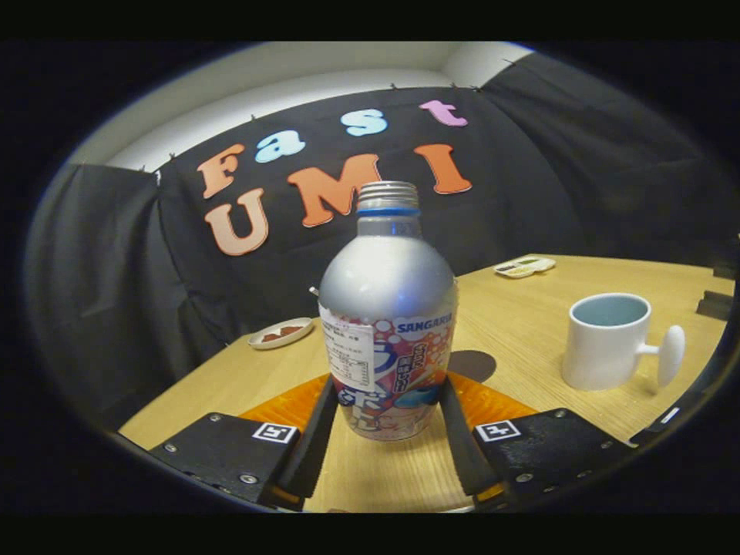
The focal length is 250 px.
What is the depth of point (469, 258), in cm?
84.3
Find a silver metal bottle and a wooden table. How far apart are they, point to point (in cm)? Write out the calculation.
Silver metal bottle: pixel (387, 308), depth ≈ 9.1 cm
Wooden table: pixel (544, 308), depth ≈ 32.5 cm
Offset across the image ≈ 24.9 cm
Depth offset = 32.5 − 9.1 = 23.4 cm
Distance = √(offset across the image² + depth offset²) = √(24.9² + 23.4²) = 34.2 cm
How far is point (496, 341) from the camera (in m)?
0.30
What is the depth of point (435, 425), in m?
0.18
